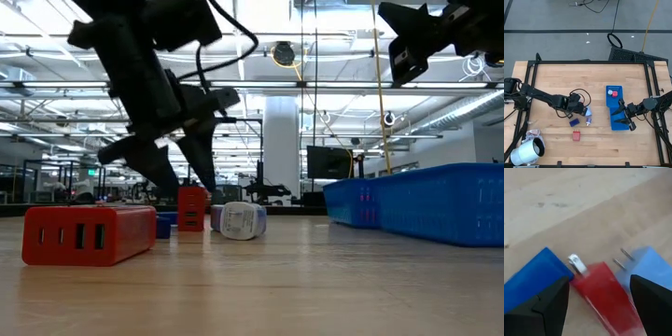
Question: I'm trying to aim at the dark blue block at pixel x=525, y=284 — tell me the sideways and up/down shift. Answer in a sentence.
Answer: Move 5.4 cm left and 0.4 cm down to align with the dark blue block at pixel x=525, y=284.

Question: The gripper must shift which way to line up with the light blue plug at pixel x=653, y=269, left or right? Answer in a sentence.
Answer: It's right for the light blue plug at pixel x=653, y=269.

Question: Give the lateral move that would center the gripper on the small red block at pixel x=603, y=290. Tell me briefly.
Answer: From here, 0.3 cm right.

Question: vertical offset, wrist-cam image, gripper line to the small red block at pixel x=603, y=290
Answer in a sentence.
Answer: I'd say 0.8 cm down.

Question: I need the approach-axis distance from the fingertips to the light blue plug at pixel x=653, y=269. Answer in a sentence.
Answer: The light blue plug at pixel x=653, y=269 is 2.1 cm ahead.

